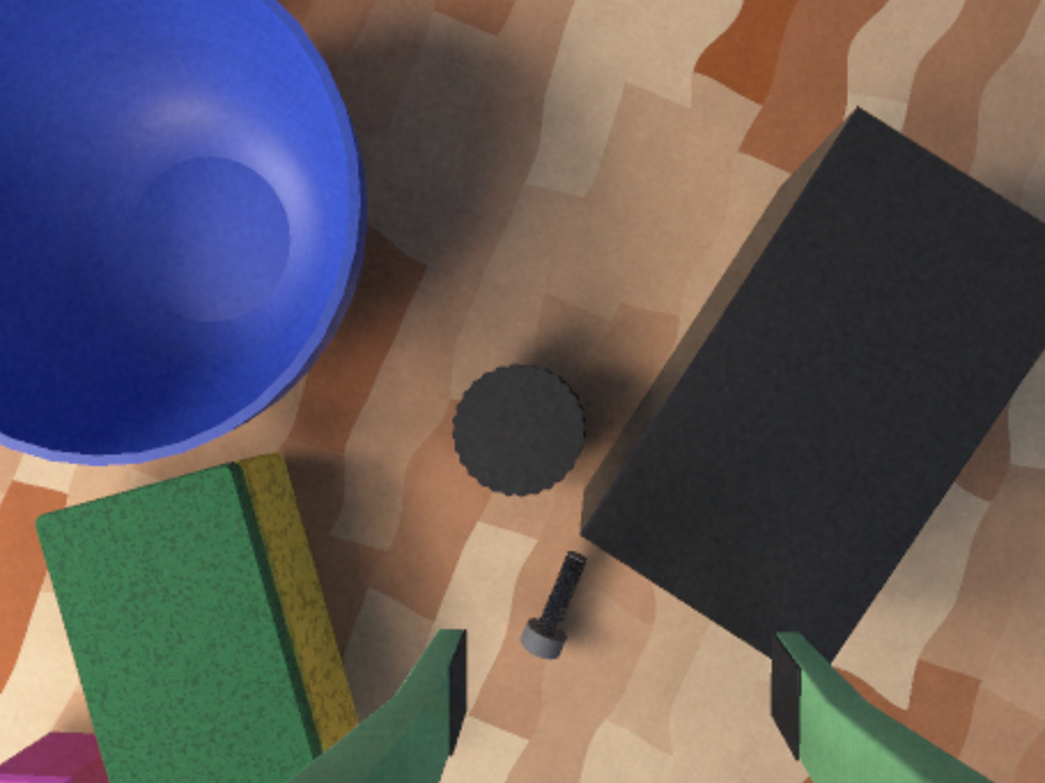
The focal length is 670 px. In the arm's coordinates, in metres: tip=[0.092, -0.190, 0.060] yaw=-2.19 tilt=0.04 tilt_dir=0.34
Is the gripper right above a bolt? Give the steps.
Bolt: pixel (554, 611)
Where the gripper would land: (610, 557)
Offset right in the picture ≈ -0.019 m
Offset up in the picture ≈ -0.017 m
Picture right, in the arm's axes = (cos(yaw), sin(yaw)) = (cos(-2.19), sin(-2.19)) = (-0.580, -0.814)
Picture up, in the arm's axes = (-sin(yaw), cos(yaw)) = (0.814, -0.580)
Move = offset right × picture right + offset up × picture up = -0.019 × (-0.580, -0.814) + (-0.017) × (0.814, -0.580) = (-0.003, 0.025) m
Goal = tip + move = (0.092, -0.190) + (-0.003, 0.025) = (0.089, -0.165) m
Length of the move = √((-0.003)² + 0.025²) = 0.025 m
Lined up (within 0.02 m)? 0.025 ≥ 0.02, so no
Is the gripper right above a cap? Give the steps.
Cap: pixel (520, 430)
Where the gripper would land: (610, 557)
Offset right in the picture ≈ -0.030 m
Offset up in the picture ≈ 0.047 m
Picture right, in the arm's axes = (cos(yaw), sin(yaw)) = (cos(-2.19), sin(-2.19)) = (-0.580, -0.814)
Picture up, in the arm's axes = (-sin(yaw), cos(yaw)) = (0.814, -0.580)
Move = offset right × picture right + offset up × picture up = -0.030 × (-0.580, -0.814) + 0.047 × (0.814, -0.580) = (0.056, -0.003) m
Goal = tip + move = (0.092, -0.190) + (0.056, -0.003) = (0.148, -0.193) m
Length of the move = √(0.056² + (-0.003)²) = 0.056 m
Lined up (within 0.02 m)? 0.056 ≥ 0.02, so no
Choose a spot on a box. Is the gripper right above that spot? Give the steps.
Box: pixel (832, 389)
Where the gripper would land: (610, 557)
Offset right in the picture ≈ 0.054 m
Offset up in the picture ≈ 0.063 m
Picture right, in the arm's axes = (cos(yaw), sin(yaw)) = (cos(-2.19), sin(-2.19)) = (-0.580, -0.814)
Picture up, in the arm's axes = (-sin(yaw), cos(yaw)) = (0.814, -0.580)
Move = offset right × picture right + offset up × picture up = 0.054 × (-0.580, -0.814) + 0.063 × (0.814, -0.580) = (0.020, -0.080) m
Goal = tip + move = (0.092, -0.190) + (0.020, -0.080) = (0.112, -0.270) m
Length of the move = √(0.020² + (-0.080)²) = 0.082 m
Lined up (within 0.02 m)? 0.082 ≥ 0.02, so no
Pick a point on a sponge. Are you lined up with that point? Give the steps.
Sponge: pixel (198, 637)
Where the gripper would land: (610, 557)
Offset right in the picture ≈ -0.131 m
Offset up in the picture ≈ -0.019 m
Picture right, in the arm's axes = (cos(yaw), sin(yaw)) = (cos(-2.19), sin(-2.19)) = (-0.580, -0.814)
Picture up, in the arm's axes = (-sin(yaw), cos(yaw)) = (0.814, -0.580)
Move = offset right × picture right + offset up × picture up = -0.131 × (-0.580, -0.814) + (-0.019) × (0.814, -0.580) = (0.061, 0.118) m
Goal = tip + move = (0.092, -0.190) + (0.061, 0.118) = (0.153, -0.072) m
Length of the move = √(0.061² + 0.118²) = 0.133 m
Lined up (within 0.02 m)? 0.133 ≥ 0.02, so no
